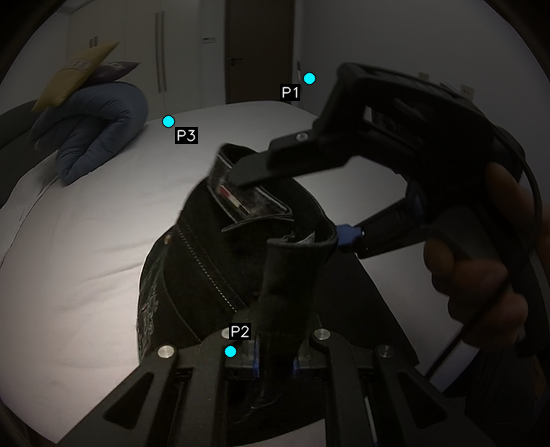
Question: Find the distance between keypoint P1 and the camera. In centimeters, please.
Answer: 205.1 centimeters

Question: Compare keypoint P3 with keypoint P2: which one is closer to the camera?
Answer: keypoint P2

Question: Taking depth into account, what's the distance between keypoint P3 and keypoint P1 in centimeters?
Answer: 195.1 centimeters

